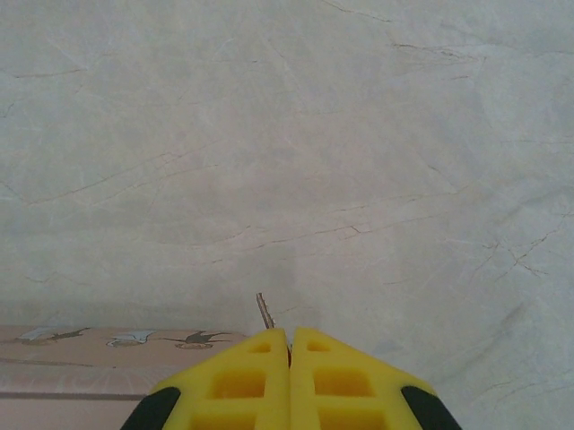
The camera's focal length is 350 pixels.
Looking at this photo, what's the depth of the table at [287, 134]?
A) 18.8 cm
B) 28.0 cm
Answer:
A
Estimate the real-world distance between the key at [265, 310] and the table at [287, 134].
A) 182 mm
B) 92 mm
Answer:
B
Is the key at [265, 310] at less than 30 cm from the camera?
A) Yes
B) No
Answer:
A
